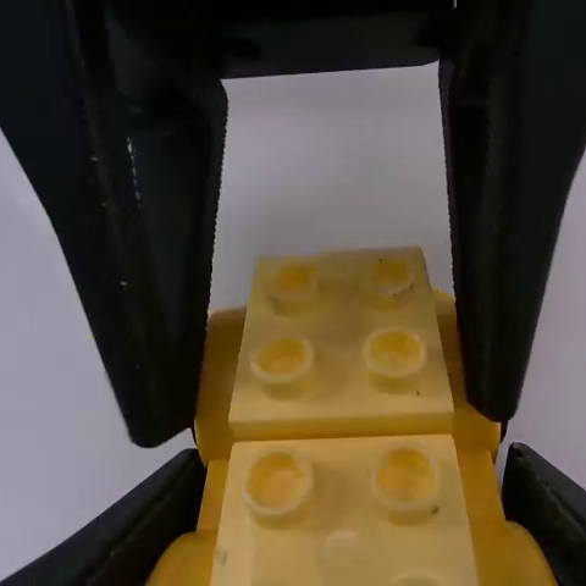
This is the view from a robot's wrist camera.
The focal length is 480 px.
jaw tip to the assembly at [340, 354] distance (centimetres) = 4
